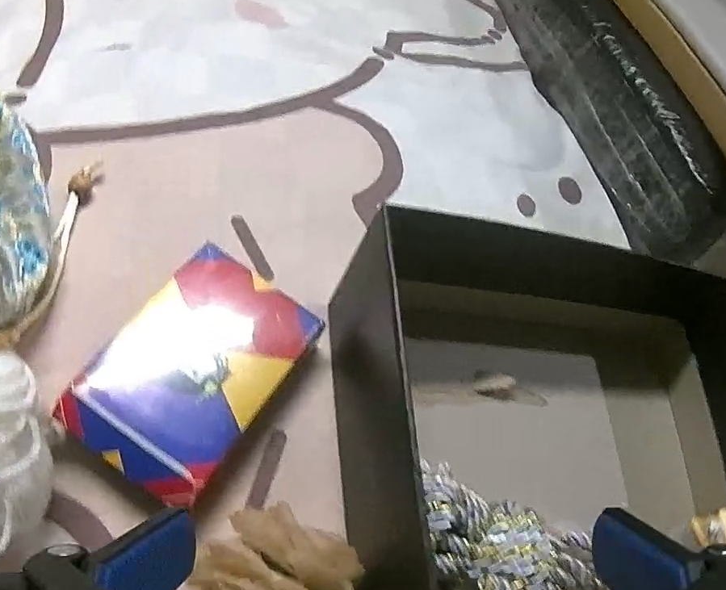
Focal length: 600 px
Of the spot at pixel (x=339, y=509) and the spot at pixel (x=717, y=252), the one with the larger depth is the spot at pixel (x=717, y=252).
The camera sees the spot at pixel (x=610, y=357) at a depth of 30.0 cm.
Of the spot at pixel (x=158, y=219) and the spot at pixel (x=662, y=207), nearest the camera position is the spot at pixel (x=158, y=219).
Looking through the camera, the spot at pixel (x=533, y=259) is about 24.4 cm away.
